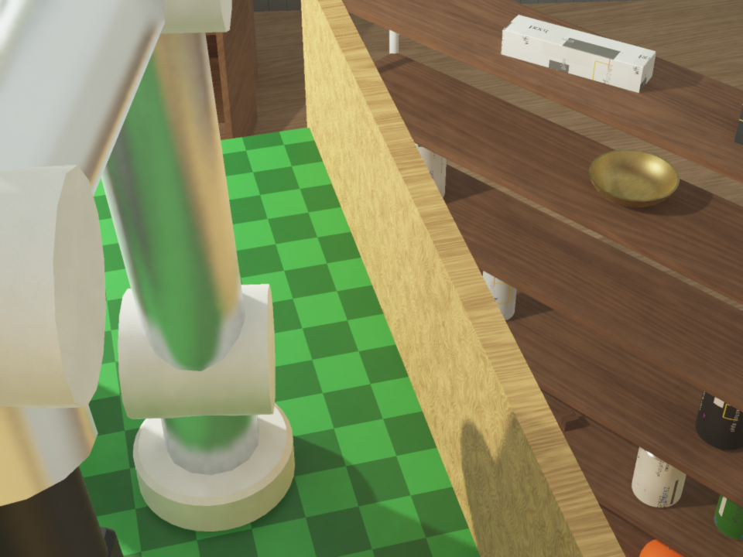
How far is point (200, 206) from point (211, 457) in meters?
0.233

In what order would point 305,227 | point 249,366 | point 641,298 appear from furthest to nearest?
point 641,298 → point 305,227 → point 249,366

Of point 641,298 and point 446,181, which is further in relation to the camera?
point 446,181

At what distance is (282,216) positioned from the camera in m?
1.072

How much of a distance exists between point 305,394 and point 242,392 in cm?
17.0

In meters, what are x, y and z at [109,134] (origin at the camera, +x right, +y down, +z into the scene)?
(-0.099, -0.054, 0.450)

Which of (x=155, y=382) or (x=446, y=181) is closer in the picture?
(x=155, y=382)

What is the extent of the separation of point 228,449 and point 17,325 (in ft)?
1.397

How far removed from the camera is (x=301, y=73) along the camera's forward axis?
10.117ft

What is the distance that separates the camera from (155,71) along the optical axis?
1.747 ft

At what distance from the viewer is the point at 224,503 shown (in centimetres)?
78.5

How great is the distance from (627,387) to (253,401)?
1110 mm

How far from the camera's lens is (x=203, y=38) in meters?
0.550

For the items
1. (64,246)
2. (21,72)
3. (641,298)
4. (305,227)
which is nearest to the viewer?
(64,246)

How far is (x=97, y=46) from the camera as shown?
0.446m

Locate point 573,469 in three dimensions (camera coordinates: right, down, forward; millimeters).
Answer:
(106, 100, 626)

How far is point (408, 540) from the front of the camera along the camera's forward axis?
0.800 metres

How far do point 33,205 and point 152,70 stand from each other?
0.165 meters

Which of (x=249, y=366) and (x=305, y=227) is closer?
(x=249, y=366)

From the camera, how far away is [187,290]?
2.173ft

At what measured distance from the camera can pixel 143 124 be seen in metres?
0.556

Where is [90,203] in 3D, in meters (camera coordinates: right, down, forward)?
(-0.102, -0.027, 0.433)

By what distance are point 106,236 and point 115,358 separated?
0.517 ft
